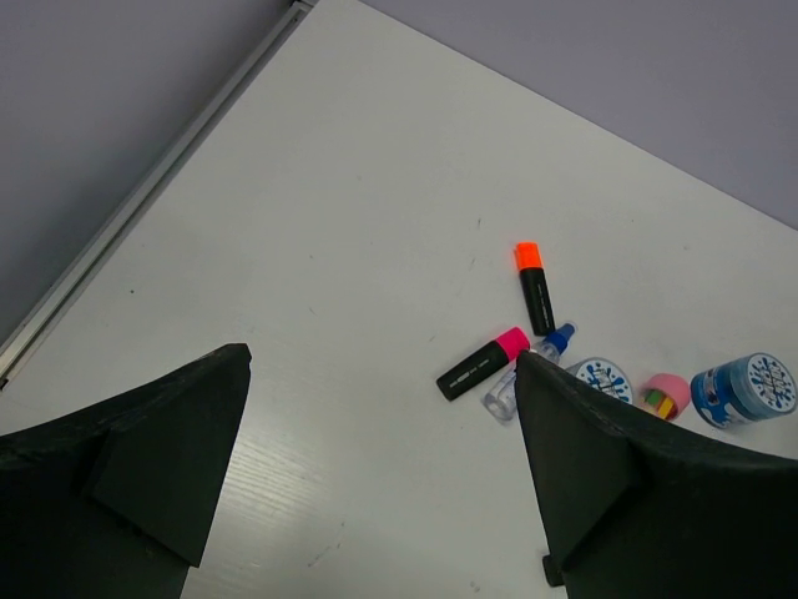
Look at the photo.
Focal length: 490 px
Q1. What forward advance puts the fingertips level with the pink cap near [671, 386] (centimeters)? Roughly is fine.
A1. 16 centimeters.

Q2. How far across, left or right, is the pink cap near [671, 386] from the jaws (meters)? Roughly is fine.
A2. 0.27 meters to the right.

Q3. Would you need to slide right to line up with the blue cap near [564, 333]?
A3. Yes.

